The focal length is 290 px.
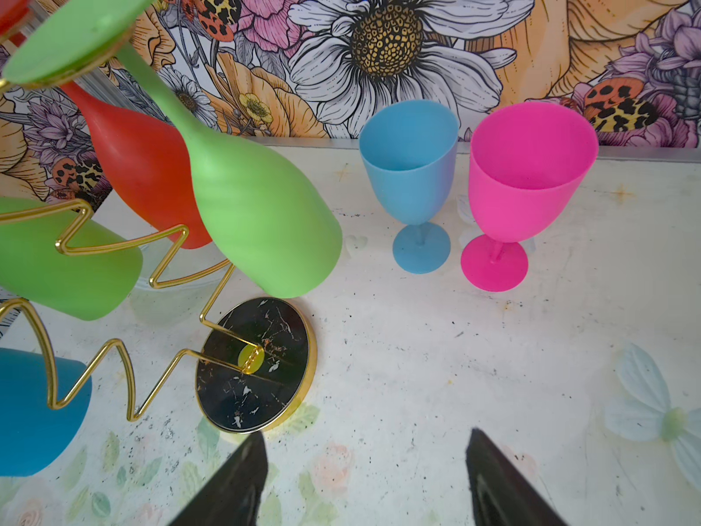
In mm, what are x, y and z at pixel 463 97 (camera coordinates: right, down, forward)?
(161, -218, 419)

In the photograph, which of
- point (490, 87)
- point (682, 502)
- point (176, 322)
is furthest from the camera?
point (176, 322)

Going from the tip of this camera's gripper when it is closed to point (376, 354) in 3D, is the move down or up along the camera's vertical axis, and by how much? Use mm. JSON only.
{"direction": "down", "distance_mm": 46}

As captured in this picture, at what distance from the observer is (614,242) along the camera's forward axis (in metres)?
0.319

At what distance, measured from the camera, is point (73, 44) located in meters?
0.112

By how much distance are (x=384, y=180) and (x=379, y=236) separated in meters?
0.167

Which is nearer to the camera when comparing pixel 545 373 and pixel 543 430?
pixel 543 430

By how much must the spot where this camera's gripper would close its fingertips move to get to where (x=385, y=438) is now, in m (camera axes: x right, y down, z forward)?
(0.033, 0.115, 0.204)

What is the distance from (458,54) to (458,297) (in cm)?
28.8

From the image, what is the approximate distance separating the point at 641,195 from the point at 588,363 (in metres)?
0.209

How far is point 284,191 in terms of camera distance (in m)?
0.189

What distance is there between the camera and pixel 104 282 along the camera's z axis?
0.912ft

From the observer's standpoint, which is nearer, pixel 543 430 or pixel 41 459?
pixel 41 459

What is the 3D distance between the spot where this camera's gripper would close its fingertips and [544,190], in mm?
188

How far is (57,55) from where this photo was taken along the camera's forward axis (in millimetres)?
109

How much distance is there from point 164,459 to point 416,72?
1.859ft

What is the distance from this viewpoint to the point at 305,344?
34.8 centimetres

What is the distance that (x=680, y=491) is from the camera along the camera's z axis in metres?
0.215

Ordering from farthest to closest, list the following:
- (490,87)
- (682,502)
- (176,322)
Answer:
(176,322)
(490,87)
(682,502)

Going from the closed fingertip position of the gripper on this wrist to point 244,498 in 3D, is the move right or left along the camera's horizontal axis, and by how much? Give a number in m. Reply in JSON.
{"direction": "left", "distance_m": 0.031}

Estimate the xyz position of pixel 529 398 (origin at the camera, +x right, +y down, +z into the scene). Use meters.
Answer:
(0.177, 0.125, 0.275)

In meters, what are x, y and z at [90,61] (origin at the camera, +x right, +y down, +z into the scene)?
(-0.088, -0.064, 0.109)

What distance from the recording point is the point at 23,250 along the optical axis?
23.9cm

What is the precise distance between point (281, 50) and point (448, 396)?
504 millimetres

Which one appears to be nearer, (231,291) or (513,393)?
(513,393)

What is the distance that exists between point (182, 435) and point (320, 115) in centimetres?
50.1

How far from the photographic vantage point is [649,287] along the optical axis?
288 mm
